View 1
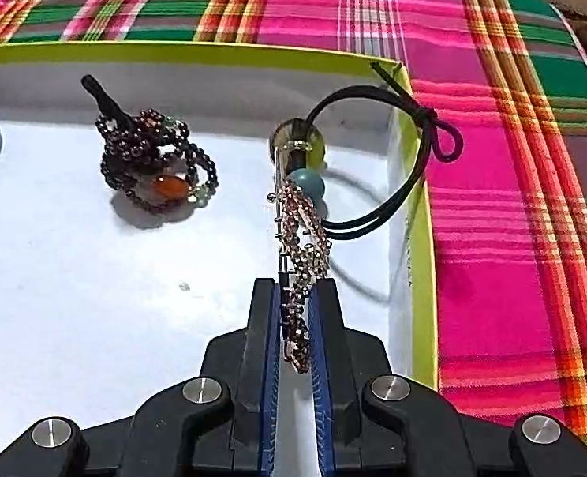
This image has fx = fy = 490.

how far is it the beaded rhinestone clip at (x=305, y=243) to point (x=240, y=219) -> 2.9 cm
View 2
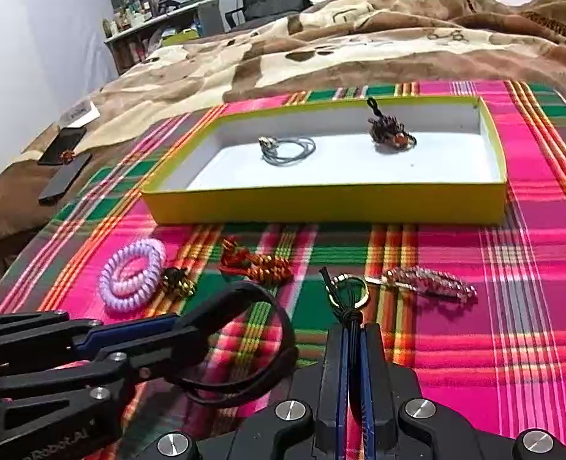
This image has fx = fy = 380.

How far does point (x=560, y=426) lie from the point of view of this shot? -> 11.2 cm
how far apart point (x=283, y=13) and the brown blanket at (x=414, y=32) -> 157.9 cm
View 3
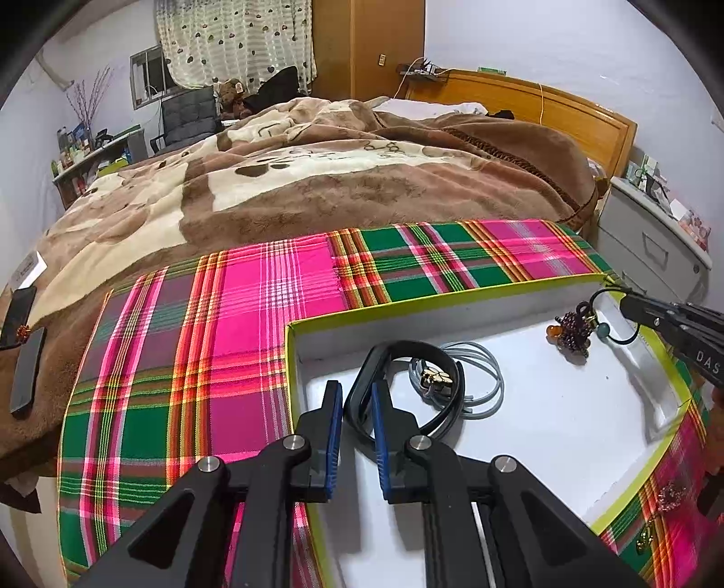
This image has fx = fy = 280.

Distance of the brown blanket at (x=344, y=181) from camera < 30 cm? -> no
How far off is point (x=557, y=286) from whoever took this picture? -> 17.4 cm
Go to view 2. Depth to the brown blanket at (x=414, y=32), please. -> 89.9 cm
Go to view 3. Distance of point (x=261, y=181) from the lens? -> 49.7 cm
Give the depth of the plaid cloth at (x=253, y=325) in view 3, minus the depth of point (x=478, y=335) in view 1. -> 3.9 cm
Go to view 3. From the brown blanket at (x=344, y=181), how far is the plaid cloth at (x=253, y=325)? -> 41.2 cm
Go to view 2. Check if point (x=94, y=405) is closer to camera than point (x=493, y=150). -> yes
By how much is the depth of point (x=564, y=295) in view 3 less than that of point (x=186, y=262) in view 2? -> 9.1 cm
